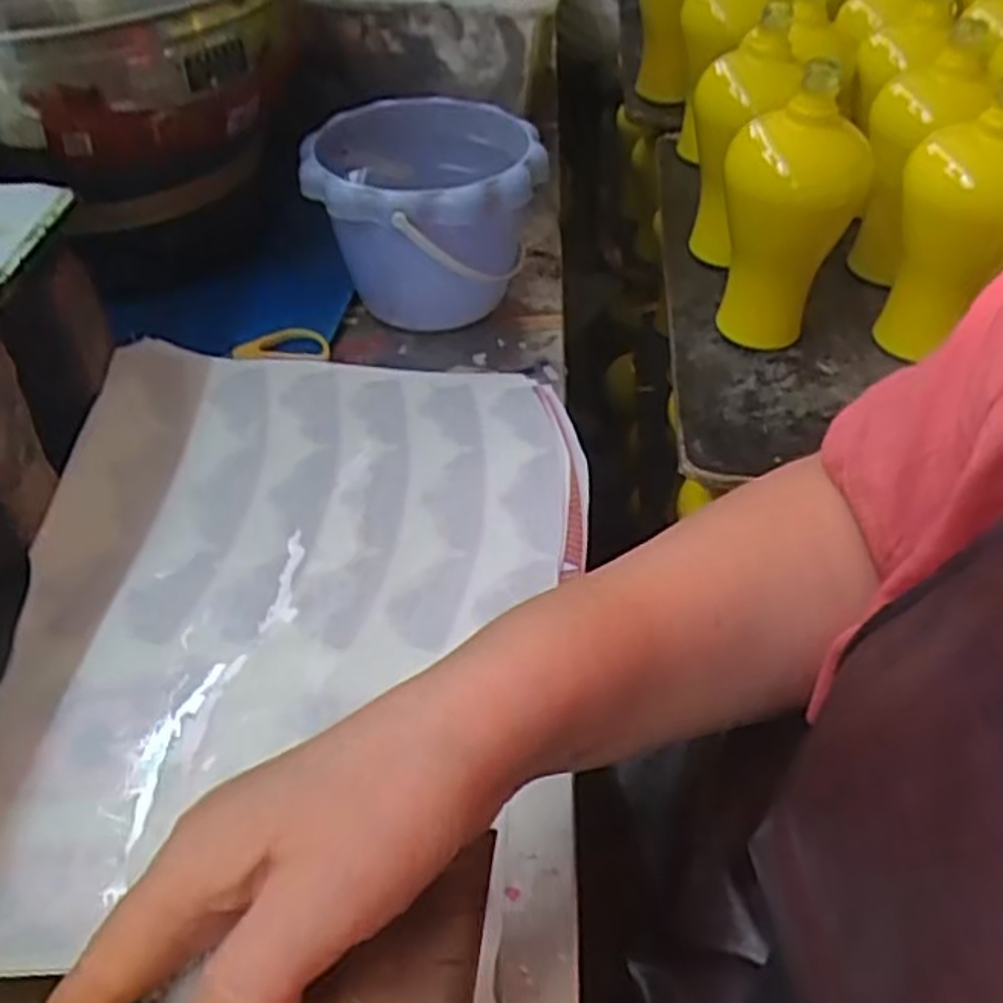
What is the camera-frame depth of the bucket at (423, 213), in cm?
62.6
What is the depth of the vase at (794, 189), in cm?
70.6
